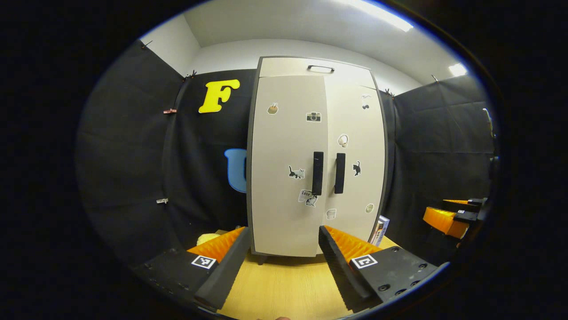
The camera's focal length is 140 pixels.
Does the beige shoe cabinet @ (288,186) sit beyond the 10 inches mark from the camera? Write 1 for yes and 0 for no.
1
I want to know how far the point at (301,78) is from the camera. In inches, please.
17.2 inches.
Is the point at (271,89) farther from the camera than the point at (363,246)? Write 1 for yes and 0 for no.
1
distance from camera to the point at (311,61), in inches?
19.8 inches.
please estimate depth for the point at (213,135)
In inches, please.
33.9 inches.
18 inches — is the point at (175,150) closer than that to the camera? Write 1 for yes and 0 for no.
0
